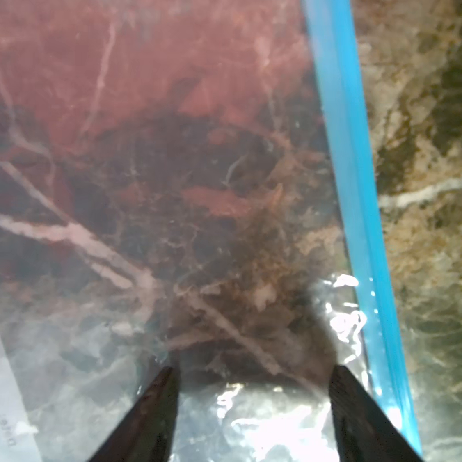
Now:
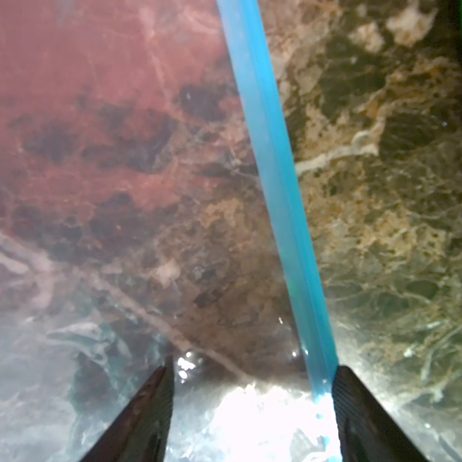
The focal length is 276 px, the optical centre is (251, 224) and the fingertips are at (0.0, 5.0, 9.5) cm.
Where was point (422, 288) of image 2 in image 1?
out of view
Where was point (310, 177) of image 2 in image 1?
[415, 208]
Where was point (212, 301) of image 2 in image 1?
[306, 327]
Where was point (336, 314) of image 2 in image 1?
[432, 350]
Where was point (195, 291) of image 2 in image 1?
[289, 317]
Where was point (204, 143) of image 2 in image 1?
[310, 171]
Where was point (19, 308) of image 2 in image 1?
[121, 321]
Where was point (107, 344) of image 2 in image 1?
[203, 361]
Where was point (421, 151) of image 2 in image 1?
out of view
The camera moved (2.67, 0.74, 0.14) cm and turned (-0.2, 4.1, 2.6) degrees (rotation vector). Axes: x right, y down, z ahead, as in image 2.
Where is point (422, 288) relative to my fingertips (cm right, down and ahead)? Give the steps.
In image 1: out of view, so can't triangulate
Depth ≈ 9.7 cm
Right of the camera = (x − centre x) × depth / focal length = (422 − 251) × 9.7 / 276 = 6.0 cm
Down from the camera = (y − centre y) × depth / focal length = (288 − 224) × 9.7 / 276 = 2.2 cm
Offset = (right, down, depth) − fingertips = (6.0, 2.2, 9.7) − (0.0, 5.0, 9.5) = (6.0, -2.8, 0.2) cm
Would the fingertips close on that exact spot? no
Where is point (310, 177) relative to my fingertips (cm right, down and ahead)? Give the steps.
In image 1: (415, 208)
Lens distortion: small
With the camera's turn undone = (415, 208) rotated by (0.2, -4.1, -2.6) degrees = (389, 201)
Disparity in x = 389 − 310 = 79 px
Pixels from centre = 389 − 251 = 138 px
Depth = (focal length × move right − pixels from centre × move ahead) / disparity = (276 × 2.67 − 138 × 0.14) / 79 = (736.92 − 19.32) / 79 = 717.6 / 79 = 9.1 cm
Right of the camera = (x − centre x) × depth / focal length = (310 − 251) × 9.1 / 276 = 1.9 cm
Down from the camera = (y − centre y) × depth / focal length = (177 − 224) × 9.1 / 276 = -1.5 cm
Offset = (right, down, depth) − fingertips = (1.9, -1.5, 9.1) − (0.0, 5.0, 9.5) = (1.9, -6.5, -0.4) cm
Would the fingertips close on that exact spot? no
